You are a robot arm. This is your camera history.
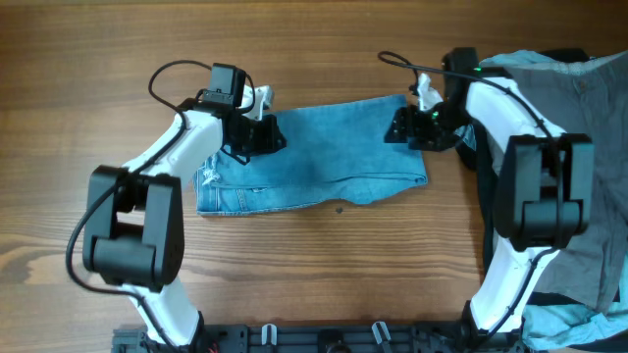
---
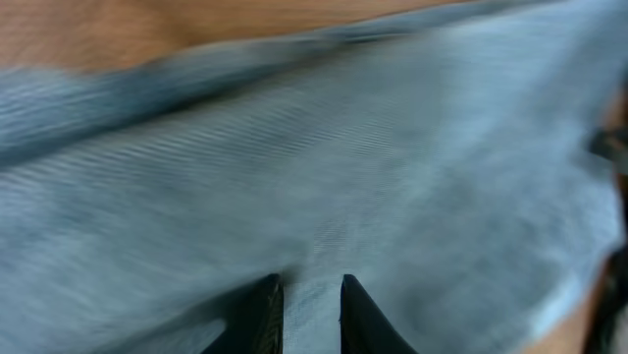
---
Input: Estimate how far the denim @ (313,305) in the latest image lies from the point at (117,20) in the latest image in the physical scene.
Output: About 13.1 centimeters, straight-line.
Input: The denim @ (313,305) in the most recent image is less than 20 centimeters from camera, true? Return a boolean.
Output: true
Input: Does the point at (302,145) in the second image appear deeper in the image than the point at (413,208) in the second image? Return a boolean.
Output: false
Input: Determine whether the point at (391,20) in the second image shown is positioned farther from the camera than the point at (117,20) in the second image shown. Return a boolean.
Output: true
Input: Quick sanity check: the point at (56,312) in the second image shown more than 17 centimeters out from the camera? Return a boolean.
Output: false
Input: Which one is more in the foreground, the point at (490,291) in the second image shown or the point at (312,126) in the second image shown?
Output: The point at (312,126) in the second image shown, by the look of it.
